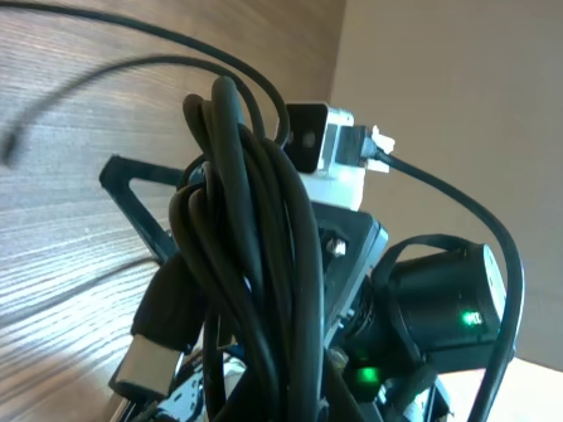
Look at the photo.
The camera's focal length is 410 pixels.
In this image, the depth of pixel x=79, y=76 is roughly 331mm.
Looking at pixel x=476, y=227 and pixel x=149, y=77, the one further back is pixel x=476, y=227.
distance from pixel x=476, y=227 to pixel x=464, y=182 is roughly 92mm
Pixel x=464, y=182 sits 774mm from the camera.
In the depth comparison of pixel x=132, y=19 and pixel x=29, y=33, the closer one is pixel x=29, y=33.
Along the camera's viewing axis, pixel x=409, y=411 is 264mm out.
